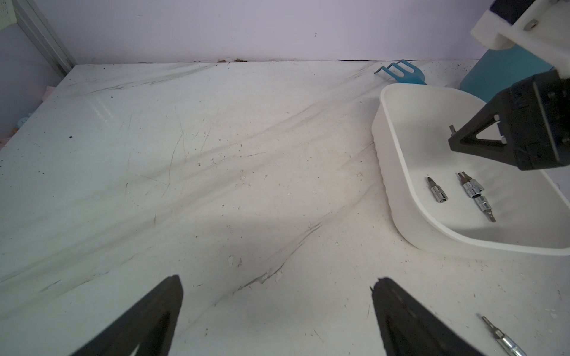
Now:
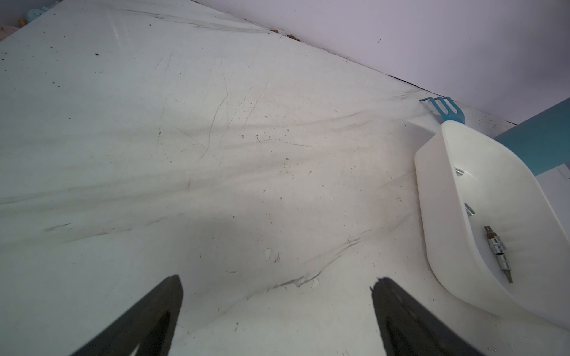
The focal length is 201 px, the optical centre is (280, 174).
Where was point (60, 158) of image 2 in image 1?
[48, 230]
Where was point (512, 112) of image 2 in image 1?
[478, 49]
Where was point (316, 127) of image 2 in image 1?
[268, 133]
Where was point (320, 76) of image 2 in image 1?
[269, 85]
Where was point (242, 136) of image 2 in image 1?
[199, 164]
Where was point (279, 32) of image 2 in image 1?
[226, 61]
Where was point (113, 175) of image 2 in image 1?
[91, 231]
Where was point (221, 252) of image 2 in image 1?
[187, 270]
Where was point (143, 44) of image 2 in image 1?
[107, 115]
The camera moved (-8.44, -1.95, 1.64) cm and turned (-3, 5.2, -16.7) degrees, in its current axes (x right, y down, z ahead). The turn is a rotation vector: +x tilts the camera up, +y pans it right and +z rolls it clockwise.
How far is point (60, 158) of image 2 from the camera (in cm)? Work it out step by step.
Same point in image 1: (48, 230)
Lens distortion: small
Corrected for the turn = (48, 230) rotated by (3, -5.2, 16.7) degrees = (-4, 146)
Shift in x = -4 - 60 = -64 px
Pixels from centre = -4 - 280 = -284 px
Depth = (focal length × move right - pixels from centre × move ahead) / shift = (201 × (-8.44) - (-284) × 1.64) / (-64) = (-1696.44 - (-465.76)) / (-64) = -1230.68 / (-64) = 19.2 cm
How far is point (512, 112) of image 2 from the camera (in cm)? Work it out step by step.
Same point in image 1: (478, 49)
Lens distortion: small, but non-square pixels can throw off triangulation
Depth ≈ 52.3 cm
